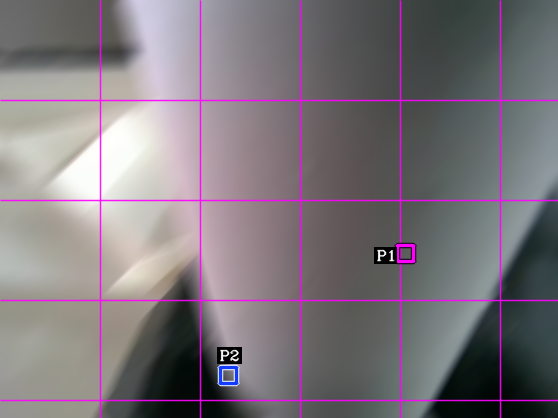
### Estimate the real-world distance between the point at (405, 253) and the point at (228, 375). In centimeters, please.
3.7 centimeters

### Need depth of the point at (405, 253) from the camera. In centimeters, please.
4.9 centimeters

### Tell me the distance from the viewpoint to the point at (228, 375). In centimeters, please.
6.1 centimeters

